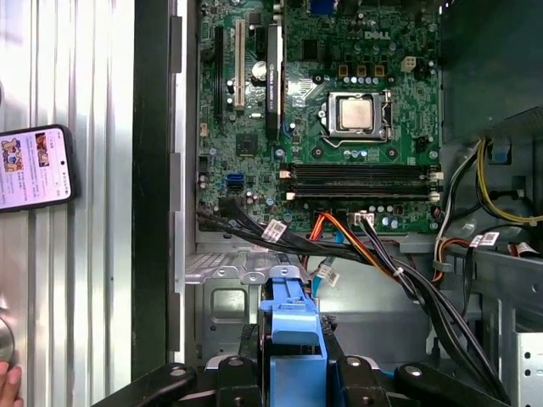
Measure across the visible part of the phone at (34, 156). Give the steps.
True size: about 7.9 cm
Opposite edges: (32, 128), (38, 206)
Apparent size = sqrt((38 - 32)^2 + (206 - 128)^2) = 78 px
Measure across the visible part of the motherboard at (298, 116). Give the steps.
True size: about 24.2 cm
Opposite edges: (199, 116), (438, 116)
Apparent size = 438 - 199 = 239 px
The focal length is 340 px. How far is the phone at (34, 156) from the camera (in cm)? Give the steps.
Depth = focal length * true size / apparent size = 340 * 7.9 / 78 = 34.4 cm
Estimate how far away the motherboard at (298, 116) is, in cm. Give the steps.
Depth = focal length * true size / apparent size = 340 * 24.2 / 239 = 34.4 cm
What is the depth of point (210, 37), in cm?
33.5
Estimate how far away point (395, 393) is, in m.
0.104
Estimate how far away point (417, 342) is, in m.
0.355
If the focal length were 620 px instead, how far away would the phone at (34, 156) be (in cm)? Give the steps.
Depth = focal length * true size / apparent size = 620 * 7.9 / 78 = 62.8 cm
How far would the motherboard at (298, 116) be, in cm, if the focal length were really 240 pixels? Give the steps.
Depth = focal length * true size / apparent size = 240 * 24.2 / 239 = 24.3 cm
